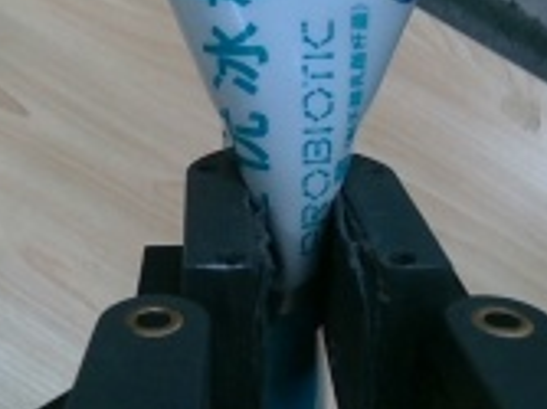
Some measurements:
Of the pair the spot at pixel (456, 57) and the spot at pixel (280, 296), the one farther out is the spot at pixel (456, 57).
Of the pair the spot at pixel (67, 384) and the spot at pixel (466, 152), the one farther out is the spot at pixel (466, 152).
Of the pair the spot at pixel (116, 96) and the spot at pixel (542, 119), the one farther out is the spot at pixel (542, 119).
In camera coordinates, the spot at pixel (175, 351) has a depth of 0.07 m.
